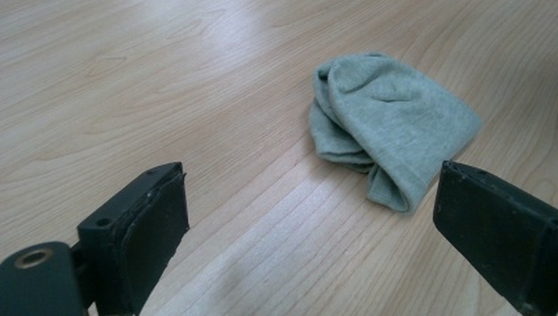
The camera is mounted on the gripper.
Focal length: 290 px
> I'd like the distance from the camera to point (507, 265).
7.0 centimeters or so.
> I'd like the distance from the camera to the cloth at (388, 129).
15.6 centimeters or so.
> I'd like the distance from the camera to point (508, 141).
19.2 centimeters or so.
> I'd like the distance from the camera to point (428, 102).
16.6 centimeters or so.
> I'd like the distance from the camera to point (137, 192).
7.1 centimeters or so.
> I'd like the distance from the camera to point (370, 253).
15.2 centimeters or so.
